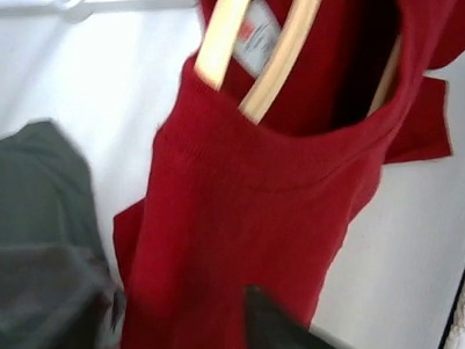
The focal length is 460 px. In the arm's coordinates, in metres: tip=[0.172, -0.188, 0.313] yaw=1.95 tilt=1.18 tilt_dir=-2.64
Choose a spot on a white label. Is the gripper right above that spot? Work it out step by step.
White label: at (258, 36)
Where the gripper would land: (168, 291)
Error right in the picture ≈ 0.035 m
Error up in the picture ≈ 0.084 m
Picture right, in the arm's axes = (cos(yaw), sin(yaw)) = (cos(1.95), sin(1.95)) = (-0.370, 0.929)
Picture up, in the arm's axes = (-sin(yaw), cos(yaw)) = (-0.929, -0.370)
Move = error right × picture right + error up × picture up = 0.035 × (-0.370, 0.929) + 0.084 × (-0.929, -0.370) = (-0.091, 0.001) m
Goal = tip + move = (0.172, -0.188) + (-0.091, 0.001) = (0.081, -0.187) m
Distance to move = √((-0.091)² + 0.001²) = 0.091 m
Lined up (within 0.02 m)? 0.091 ≥ 0.02, so no
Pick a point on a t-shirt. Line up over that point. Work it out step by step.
T-shirt: at (186, 241)
Where the gripper would land: (168, 291)
Error right in the picture ≈ 0.010 m
Error up in the picture ≈ 0.013 m
Picture right, in the arm's axes = (cos(yaw), sin(yaw)) = (cos(1.95), sin(1.95)) = (-0.370, 0.929)
Picture up, in the arm's axes = (-sin(yaw), cos(yaw)) = (-0.929, -0.370)
Move = error right × picture right + error up × picture up = 0.010 × (-0.370, 0.929) + 0.013 × (-0.929, -0.370) = (-0.016, 0.004) m
Goal = tip + move = (0.172, -0.188) + (-0.016, 0.004) = (0.156, -0.184) m
Distance to move = √((-0.016)² + 0.004²) = 0.016 m
Lined up before the move (within 0.02 m)? 0.016 < 0.02, so yes
